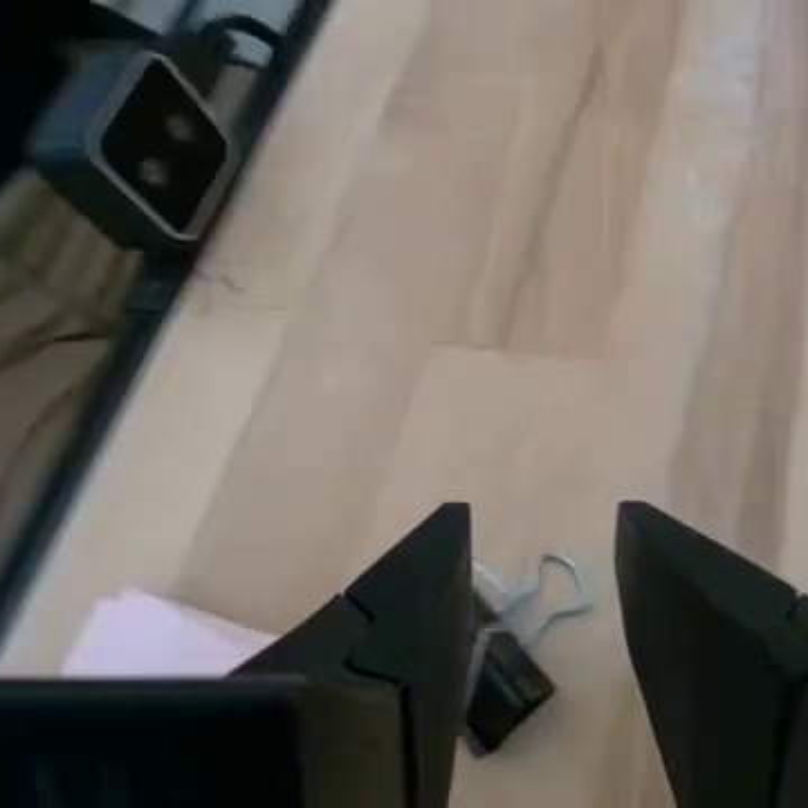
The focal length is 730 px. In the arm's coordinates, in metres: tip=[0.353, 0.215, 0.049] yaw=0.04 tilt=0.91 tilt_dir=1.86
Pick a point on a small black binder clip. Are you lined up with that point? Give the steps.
Small black binder clip: pixel (508, 652)
Where the gripper would land if it went straight down: (601, 619)
Error right in the image ≈ -0.019 m
Error up in the image ≈ -0.007 m
Image right, in the arm's axes = (cos(yaw), sin(yaw)) = (cos(0.04), sin(0.04)) = (0.999, 0.040)
Image up, in the arm's axes = (-sin(yaw), cos(yaw)) = (-0.040, 0.999)
Move = error right · image right + error up · image up = -0.019 · (0.999, 0.040) + (-0.007) · (-0.040, 0.999) = (-0.019, -0.008) m
Goal = tip + move = (0.353, 0.215) + (-0.019, -0.008) = (0.334, 0.207) m
Length of the move = √((-0.019)² + (-0.008)²) = 0.021 m
Lined up (within 0.02 m)? 0.021 ≥ 0.02, so no
